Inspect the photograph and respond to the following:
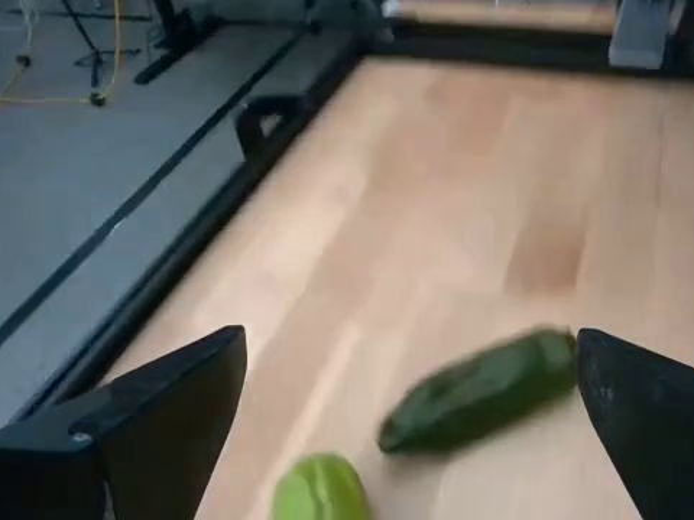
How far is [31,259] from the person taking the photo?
5.295 ft

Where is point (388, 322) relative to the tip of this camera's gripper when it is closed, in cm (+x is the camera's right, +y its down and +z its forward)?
(1.3, 2.4, 22.1)

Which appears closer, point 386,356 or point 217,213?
point 386,356

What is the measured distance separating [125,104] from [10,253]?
0.914 meters

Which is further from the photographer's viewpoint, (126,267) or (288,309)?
(126,267)

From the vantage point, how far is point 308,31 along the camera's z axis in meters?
2.356

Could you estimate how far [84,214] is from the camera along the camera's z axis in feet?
5.662

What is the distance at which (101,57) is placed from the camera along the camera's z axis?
2.623 m

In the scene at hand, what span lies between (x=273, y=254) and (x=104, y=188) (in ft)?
5.469

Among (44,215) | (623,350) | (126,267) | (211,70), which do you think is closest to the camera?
(623,350)

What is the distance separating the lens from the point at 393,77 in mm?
553

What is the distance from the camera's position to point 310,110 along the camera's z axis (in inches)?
20.09

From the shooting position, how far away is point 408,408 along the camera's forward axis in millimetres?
252

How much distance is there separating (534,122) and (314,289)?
27.7 centimetres

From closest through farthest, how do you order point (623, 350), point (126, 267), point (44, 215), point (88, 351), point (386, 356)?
point (623, 350), point (386, 356), point (88, 351), point (126, 267), point (44, 215)

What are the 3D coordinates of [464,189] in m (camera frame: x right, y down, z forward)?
(0.103, -0.061, 0.405)

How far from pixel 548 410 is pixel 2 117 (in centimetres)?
283.6

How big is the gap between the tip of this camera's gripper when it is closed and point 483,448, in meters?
0.187

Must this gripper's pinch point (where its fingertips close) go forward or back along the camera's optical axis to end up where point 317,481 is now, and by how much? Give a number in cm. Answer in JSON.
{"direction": "forward", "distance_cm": 12.2}

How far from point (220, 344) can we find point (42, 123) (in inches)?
103.72

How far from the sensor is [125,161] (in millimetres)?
1911

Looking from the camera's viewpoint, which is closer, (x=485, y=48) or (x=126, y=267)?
(x=485, y=48)

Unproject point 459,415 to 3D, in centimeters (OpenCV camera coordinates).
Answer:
(6.1, 8.4, 24.8)

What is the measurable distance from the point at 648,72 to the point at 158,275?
19.73 inches

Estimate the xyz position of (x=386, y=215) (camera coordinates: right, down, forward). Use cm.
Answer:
(3.5, -3.8, 40.1)

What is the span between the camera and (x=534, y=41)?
0.529 meters

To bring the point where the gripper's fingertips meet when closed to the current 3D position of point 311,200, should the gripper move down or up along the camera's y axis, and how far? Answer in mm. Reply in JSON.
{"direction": "up", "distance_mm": 75}
